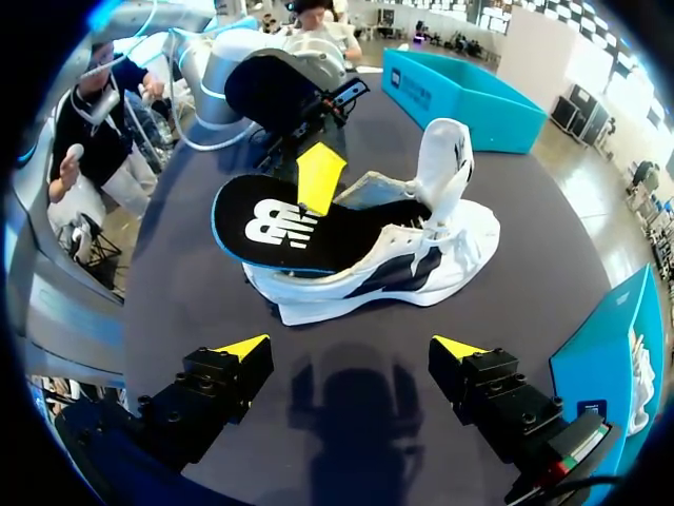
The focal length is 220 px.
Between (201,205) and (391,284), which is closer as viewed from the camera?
(391,284)

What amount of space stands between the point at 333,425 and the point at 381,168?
14.37 inches

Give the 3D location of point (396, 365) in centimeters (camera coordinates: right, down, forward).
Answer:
(4.7, 11.1, 21.0)

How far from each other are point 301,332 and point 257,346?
14.6 cm

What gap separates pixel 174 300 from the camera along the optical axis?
0.780 ft

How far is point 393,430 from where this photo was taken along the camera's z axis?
0.18 metres

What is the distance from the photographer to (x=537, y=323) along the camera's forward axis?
0.721 ft

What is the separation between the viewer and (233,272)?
25.9cm

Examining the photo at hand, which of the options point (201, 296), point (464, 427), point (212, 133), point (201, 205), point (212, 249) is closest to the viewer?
point (464, 427)

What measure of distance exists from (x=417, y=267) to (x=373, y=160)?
238 mm

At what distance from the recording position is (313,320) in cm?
22.8

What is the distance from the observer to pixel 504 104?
26.9 centimetres

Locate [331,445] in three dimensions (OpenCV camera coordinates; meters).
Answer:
(-0.021, 0.193, 0.169)

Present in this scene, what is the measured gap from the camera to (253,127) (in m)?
0.43

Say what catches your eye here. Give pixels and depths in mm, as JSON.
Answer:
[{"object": "shoe", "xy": [422, 263], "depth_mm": 192}]

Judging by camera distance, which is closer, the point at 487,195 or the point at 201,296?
the point at 201,296

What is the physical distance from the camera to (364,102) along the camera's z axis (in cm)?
47.0

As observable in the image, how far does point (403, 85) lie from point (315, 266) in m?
0.52
